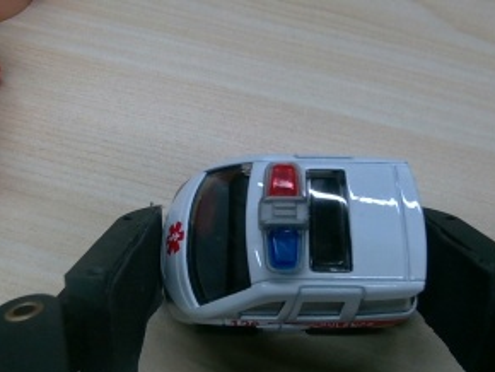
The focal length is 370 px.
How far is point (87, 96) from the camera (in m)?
0.135
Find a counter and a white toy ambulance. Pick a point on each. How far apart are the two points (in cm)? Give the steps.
Counter: at (442, 94), depth: about 13.4 cm
White toy ambulance: at (297, 244), depth: about 6.4 cm
Offset in the image plane: about 7.8 cm
Depth offset = 13.4 - 6.4 = 7.0 cm
Straight-line distance = sqrt(offset in the image plane^2 + depth offset^2) = sqrt(7.8^2 + 7.0^2) = 10.5 cm
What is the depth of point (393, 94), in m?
0.134
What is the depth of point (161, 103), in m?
0.134
